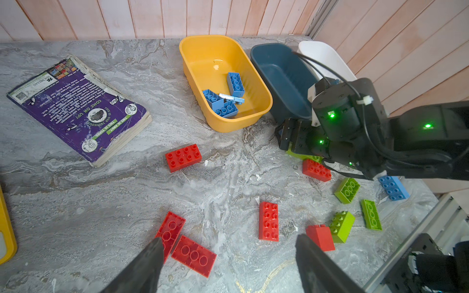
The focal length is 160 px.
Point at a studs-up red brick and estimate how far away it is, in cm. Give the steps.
Position in the image: (267, 208)
Edges: (259, 221), (278, 221)
Size in pixels = 278 - 259 = 19 px
Actual size: about 3.7 cm
Depth = focal length * actual size / size in pixels = 160 * 3.7 / 19 = 31.2 cm
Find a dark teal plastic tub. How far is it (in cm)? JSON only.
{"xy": [289, 78], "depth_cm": 52.9}
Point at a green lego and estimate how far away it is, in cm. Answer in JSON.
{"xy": [341, 225], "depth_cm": 33.6}
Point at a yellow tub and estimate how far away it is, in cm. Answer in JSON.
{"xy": [214, 56], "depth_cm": 46.7}
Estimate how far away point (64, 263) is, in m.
0.231
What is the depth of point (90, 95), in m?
0.314
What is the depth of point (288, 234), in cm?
33.1
